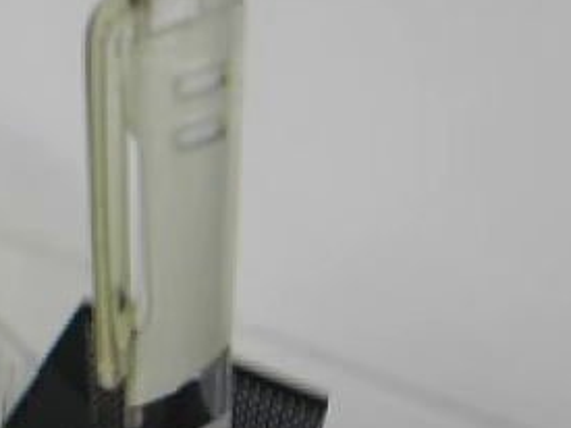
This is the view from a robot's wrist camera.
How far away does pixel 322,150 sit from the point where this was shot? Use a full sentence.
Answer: Pixel 322,150 has a depth from the camera of 18.7 inches.
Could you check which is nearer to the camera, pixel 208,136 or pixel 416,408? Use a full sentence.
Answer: Comparing pixel 208,136 and pixel 416,408, the smaller distance from the camera belongs to pixel 208,136.
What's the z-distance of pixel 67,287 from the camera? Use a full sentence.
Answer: Pixel 67,287 lies at roughly 16.1 inches from the camera.
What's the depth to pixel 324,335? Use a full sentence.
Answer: The scene depth at pixel 324,335 is 15.9 inches.
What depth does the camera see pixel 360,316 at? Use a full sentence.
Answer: Seen from the camera, pixel 360,316 lies at a depth of 16.2 inches.
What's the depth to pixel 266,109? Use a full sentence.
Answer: In this image, the depth of pixel 266,109 is roughly 19.4 inches.
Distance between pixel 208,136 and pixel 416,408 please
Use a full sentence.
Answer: A straight line from pixel 208,136 to pixel 416,408 would be 11.9 inches long.
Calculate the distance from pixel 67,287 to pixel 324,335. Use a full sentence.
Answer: Going straight from pixel 67,287 to pixel 324,335 covers 4.2 inches.
